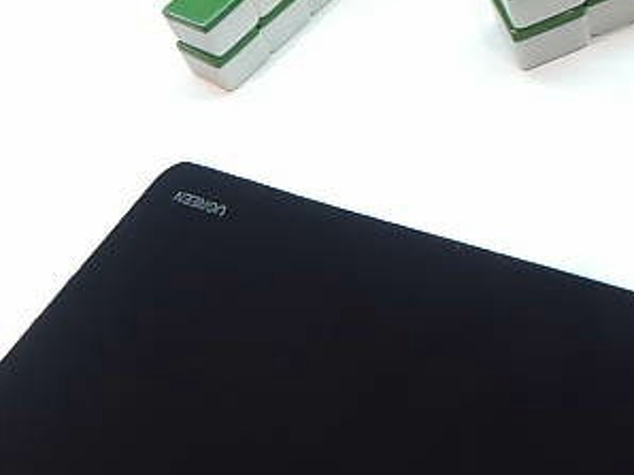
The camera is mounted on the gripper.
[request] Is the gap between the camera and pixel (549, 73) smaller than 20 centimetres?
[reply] No.
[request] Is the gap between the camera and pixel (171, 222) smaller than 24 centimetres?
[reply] No.
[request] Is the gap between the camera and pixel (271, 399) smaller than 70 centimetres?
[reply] Yes.
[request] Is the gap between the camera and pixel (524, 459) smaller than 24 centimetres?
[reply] No.
